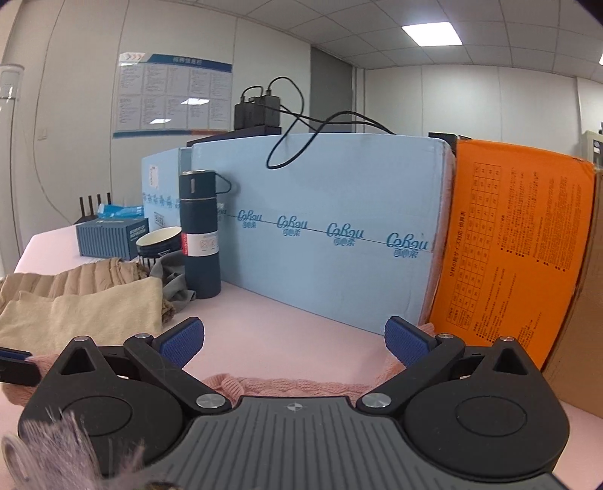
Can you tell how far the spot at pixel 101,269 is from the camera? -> about 451 mm
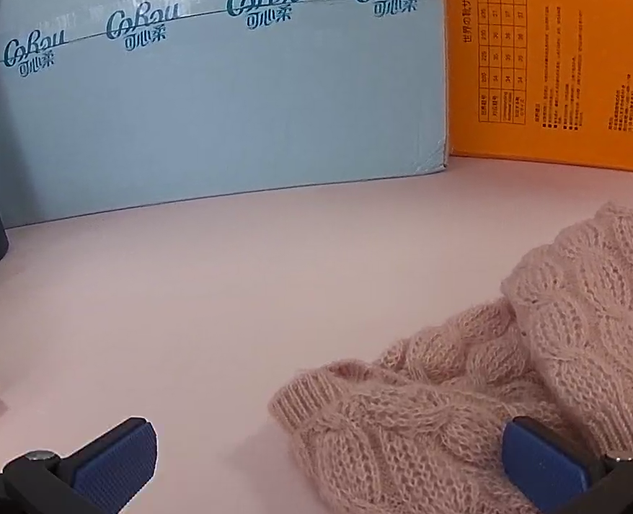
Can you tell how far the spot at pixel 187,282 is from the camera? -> about 294 mm
